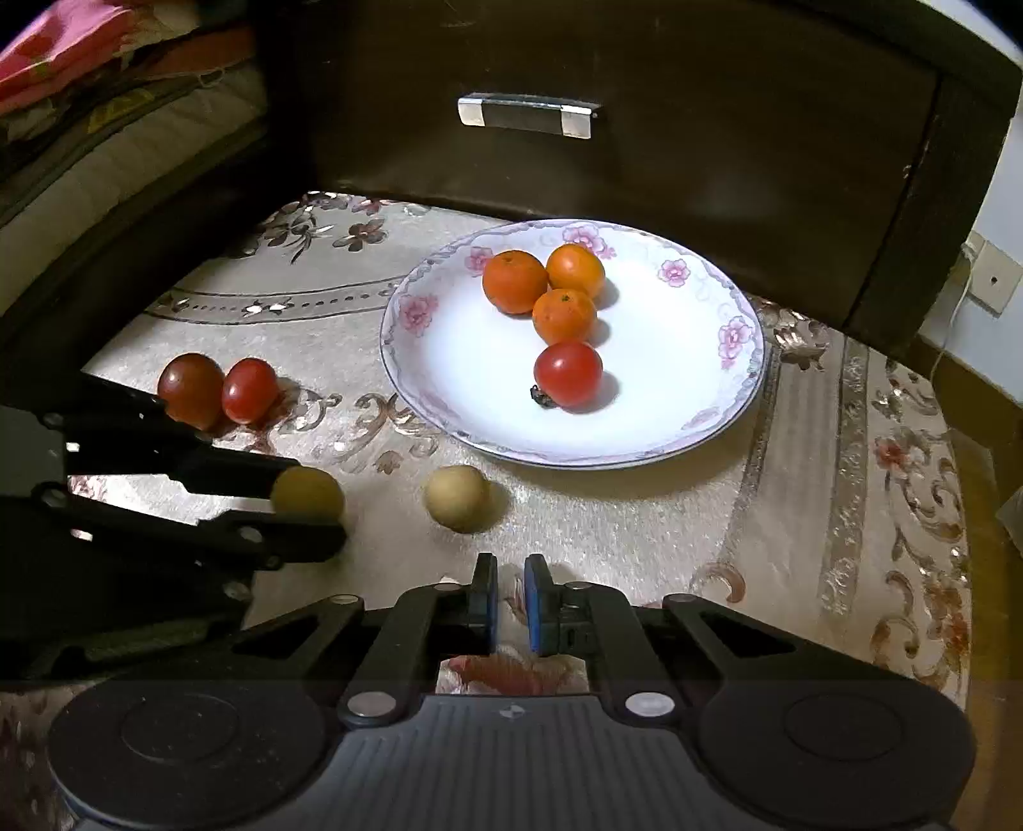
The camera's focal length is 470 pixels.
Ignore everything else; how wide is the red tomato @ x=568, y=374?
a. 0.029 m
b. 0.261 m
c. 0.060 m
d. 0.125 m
a.
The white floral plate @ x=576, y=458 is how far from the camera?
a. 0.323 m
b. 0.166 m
b.
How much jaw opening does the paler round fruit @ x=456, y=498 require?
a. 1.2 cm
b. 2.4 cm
b.
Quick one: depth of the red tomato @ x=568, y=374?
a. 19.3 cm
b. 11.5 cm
a.
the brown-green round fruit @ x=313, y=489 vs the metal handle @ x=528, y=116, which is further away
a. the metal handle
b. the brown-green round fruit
a.
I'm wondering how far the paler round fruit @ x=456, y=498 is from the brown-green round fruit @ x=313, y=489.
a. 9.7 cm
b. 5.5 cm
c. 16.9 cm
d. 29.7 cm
b.
